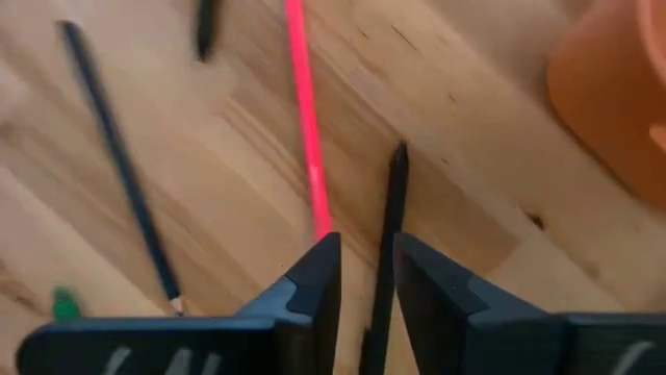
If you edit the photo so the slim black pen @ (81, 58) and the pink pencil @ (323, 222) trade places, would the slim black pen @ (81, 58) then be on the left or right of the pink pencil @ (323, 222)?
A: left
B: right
B
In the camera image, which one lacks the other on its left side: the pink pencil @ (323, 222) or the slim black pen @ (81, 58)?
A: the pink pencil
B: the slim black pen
B
